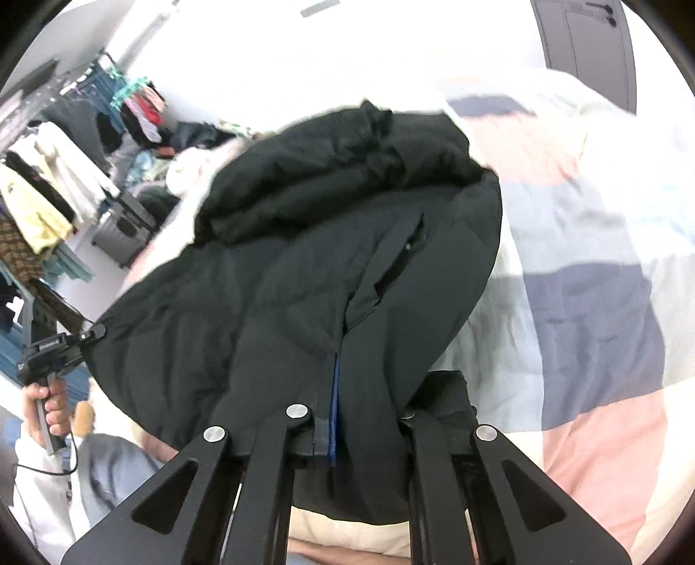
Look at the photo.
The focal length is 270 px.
[INFO] depth at the surface at x=159, y=205: 161.3 cm
[INFO] depth at the surface at x=368, y=78: 135.0 cm
[INFO] depth at the surface at x=286, y=178: 33.9 cm
